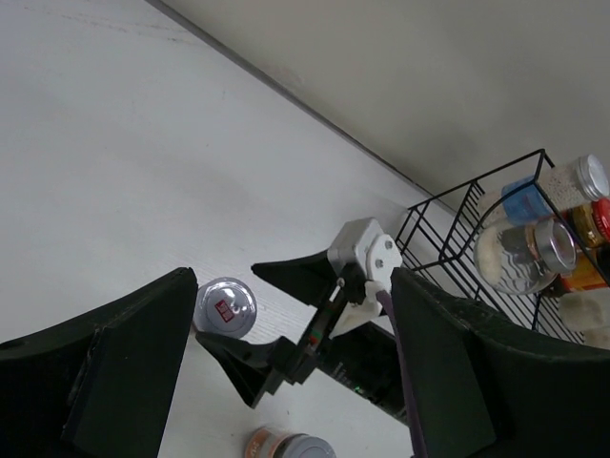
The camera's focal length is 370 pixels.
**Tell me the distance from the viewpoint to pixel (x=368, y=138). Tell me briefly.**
From the viewpoint of this photo, pixel (x=368, y=138) is 67.1 centimetres away.

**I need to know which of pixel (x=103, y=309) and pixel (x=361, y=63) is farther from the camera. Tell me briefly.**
From the camera's viewpoint, the farther of pixel (x=103, y=309) and pixel (x=361, y=63) is pixel (x=361, y=63).

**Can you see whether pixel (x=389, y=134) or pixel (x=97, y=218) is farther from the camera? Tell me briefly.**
Between pixel (x=389, y=134) and pixel (x=97, y=218), the more distant from the lens is pixel (x=389, y=134).

